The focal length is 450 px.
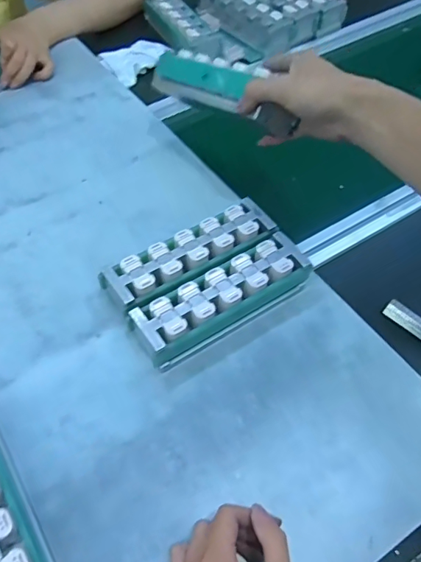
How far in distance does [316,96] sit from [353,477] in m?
0.352

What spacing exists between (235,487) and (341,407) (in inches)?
5.25

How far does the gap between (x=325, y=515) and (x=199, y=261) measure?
273mm

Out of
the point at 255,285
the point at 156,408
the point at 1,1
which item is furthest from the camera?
the point at 1,1

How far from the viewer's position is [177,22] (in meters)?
0.823

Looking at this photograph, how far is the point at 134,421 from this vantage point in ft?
1.351

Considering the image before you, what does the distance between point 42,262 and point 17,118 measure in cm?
28.7

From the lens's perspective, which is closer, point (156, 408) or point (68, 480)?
point (68, 480)

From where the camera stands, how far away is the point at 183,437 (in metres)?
0.403

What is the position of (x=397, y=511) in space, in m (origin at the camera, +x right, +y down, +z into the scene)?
(0.161, 0.199, 0.370)

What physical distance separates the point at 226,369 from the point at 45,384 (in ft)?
0.597

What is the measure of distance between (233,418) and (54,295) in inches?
9.37

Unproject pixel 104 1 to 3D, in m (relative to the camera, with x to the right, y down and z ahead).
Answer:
(-0.183, -0.467, 0.851)

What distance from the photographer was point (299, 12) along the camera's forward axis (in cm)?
84.8

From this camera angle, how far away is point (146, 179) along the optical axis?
617 millimetres

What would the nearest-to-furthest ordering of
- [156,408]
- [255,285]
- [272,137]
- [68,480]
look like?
[68,480] < [156,408] < [255,285] < [272,137]

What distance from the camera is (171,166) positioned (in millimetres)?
628

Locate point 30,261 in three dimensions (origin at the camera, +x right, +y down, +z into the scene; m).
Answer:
(-0.209, -0.020, 0.524)

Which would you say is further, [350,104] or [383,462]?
[350,104]

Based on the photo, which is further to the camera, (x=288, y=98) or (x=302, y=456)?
(x=288, y=98)

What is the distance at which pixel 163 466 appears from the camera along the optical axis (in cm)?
38.7

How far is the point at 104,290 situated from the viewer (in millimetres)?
501

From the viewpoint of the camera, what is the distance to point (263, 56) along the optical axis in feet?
2.752
